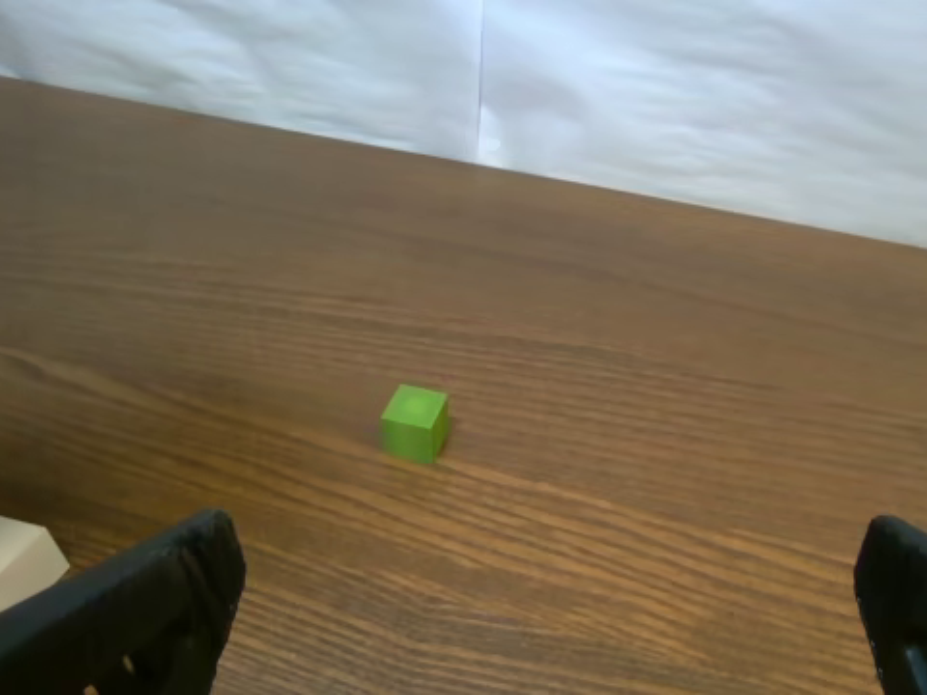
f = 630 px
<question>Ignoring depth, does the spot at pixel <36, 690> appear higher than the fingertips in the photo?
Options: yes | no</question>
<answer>no</answer>
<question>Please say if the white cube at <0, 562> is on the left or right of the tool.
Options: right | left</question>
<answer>left</answer>
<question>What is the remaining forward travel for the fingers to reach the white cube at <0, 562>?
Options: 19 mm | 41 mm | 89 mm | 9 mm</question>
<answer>89 mm</answer>
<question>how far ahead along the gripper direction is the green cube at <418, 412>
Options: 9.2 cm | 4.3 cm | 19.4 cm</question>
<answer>19.4 cm</answer>
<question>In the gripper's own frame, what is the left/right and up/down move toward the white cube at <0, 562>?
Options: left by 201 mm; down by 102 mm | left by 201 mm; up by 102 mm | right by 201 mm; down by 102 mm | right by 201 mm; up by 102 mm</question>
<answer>left by 201 mm; down by 102 mm</answer>
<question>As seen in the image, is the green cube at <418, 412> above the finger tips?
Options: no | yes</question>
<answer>yes</answer>
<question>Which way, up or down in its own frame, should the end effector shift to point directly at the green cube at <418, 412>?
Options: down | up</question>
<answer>down</answer>
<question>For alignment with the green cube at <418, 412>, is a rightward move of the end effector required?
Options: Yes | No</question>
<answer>No</answer>
